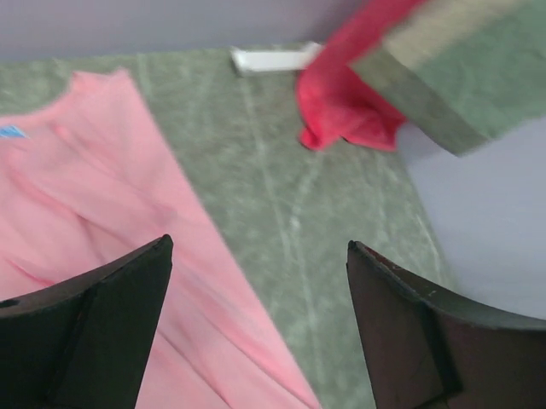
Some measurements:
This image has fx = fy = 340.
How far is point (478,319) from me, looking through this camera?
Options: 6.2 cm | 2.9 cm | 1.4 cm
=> 6.2 cm
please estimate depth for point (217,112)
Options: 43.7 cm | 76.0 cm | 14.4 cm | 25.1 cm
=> 43.7 cm
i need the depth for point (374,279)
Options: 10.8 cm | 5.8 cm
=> 10.8 cm
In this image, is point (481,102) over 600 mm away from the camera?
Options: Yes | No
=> No
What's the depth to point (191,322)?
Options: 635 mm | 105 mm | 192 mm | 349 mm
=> 349 mm
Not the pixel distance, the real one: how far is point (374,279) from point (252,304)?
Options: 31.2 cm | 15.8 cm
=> 31.2 cm
